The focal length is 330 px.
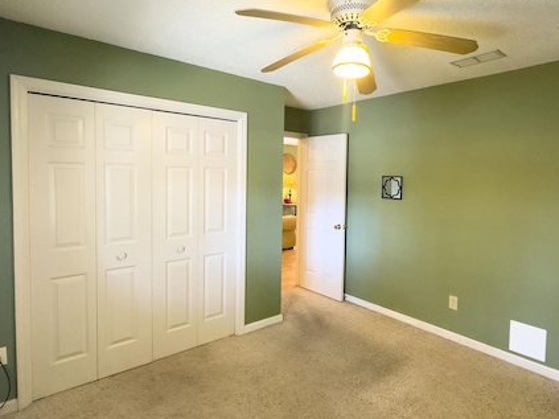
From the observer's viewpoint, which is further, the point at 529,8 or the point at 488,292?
the point at 488,292

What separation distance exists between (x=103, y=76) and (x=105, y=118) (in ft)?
0.97

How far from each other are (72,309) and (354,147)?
3.11 m

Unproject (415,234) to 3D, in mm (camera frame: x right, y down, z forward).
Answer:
(1449, 259, 3331)

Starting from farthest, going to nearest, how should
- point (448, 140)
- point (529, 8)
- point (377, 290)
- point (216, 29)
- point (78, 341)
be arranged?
point (377, 290) → point (448, 140) → point (78, 341) → point (216, 29) → point (529, 8)

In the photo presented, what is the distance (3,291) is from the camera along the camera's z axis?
2221 mm

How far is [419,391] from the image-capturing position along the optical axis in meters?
2.31

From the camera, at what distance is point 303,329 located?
10.9 feet

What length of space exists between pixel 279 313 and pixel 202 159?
1.78 metres

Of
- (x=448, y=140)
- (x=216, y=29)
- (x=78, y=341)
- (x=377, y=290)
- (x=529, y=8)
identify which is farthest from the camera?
(x=377, y=290)

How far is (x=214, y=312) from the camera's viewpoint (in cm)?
313

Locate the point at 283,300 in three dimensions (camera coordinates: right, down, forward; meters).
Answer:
(0.08, 1.12, 4.12)

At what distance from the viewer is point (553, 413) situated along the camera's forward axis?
206 cm

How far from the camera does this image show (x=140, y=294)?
107 inches

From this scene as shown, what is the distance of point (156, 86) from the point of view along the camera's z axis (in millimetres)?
2624

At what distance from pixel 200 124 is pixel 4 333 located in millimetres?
1917

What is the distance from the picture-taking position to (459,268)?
9.78 ft

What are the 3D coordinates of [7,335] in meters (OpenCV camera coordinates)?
(-1.67, 0.77, 2.25)

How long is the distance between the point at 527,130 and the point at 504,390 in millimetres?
2009

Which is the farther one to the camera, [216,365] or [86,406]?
[216,365]

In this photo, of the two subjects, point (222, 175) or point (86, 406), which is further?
point (222, 175)

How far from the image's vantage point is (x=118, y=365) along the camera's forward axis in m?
2.68

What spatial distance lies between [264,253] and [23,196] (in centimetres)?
192
